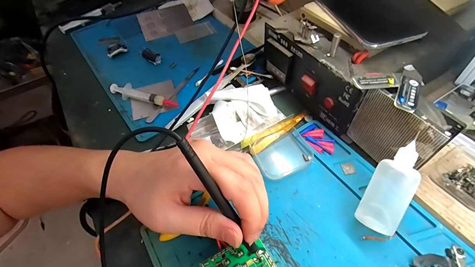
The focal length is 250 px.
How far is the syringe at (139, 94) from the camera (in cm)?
37.1
